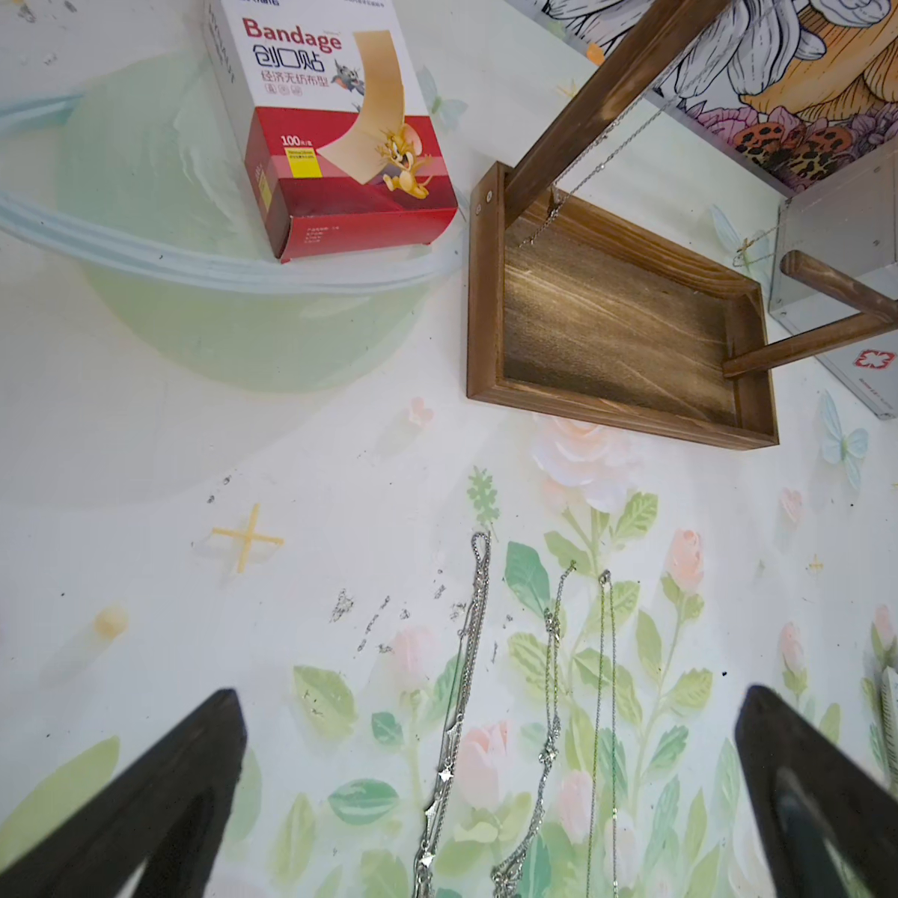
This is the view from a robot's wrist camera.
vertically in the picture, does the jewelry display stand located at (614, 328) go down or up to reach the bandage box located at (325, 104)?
up
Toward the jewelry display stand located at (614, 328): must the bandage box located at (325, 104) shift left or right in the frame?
right
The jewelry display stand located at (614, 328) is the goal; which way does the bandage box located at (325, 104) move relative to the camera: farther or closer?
farther
